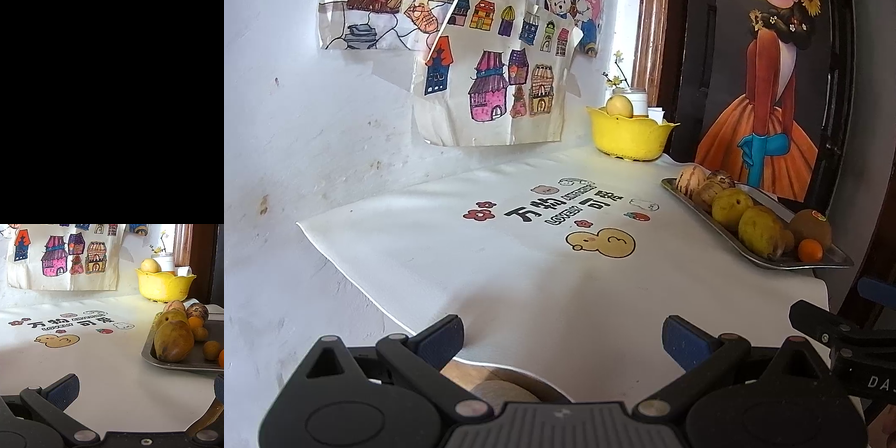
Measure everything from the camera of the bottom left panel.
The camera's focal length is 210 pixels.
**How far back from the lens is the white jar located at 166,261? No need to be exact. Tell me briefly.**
25 inches or so.

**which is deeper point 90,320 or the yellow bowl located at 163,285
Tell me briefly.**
I think the yellow bowl located at 163,285.

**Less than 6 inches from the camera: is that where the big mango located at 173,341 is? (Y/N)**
N

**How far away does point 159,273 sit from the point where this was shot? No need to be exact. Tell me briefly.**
It's roughly 23 inches from the lens.

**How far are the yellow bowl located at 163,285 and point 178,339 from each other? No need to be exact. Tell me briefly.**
Estimated: 16 inches.

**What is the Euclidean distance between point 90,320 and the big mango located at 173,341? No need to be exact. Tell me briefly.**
Roughly 9 inches.

